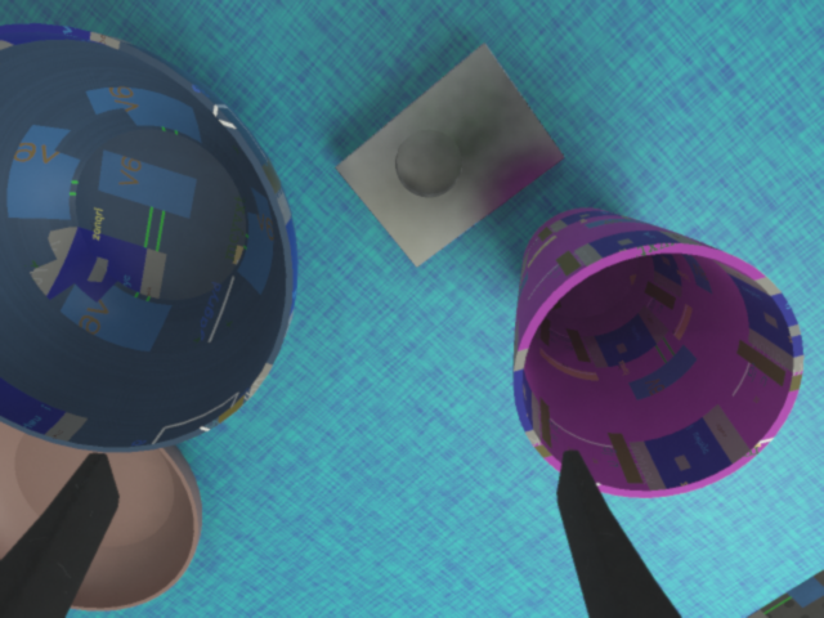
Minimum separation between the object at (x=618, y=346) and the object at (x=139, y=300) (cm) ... 8.2cm
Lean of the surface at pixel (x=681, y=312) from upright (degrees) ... 8 deg
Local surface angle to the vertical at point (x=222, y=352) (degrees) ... 32 deg
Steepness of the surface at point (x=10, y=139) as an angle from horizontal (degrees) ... 57 deg
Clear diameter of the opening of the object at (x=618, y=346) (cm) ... 8.0cm
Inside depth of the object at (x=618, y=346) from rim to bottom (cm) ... 11.8cm
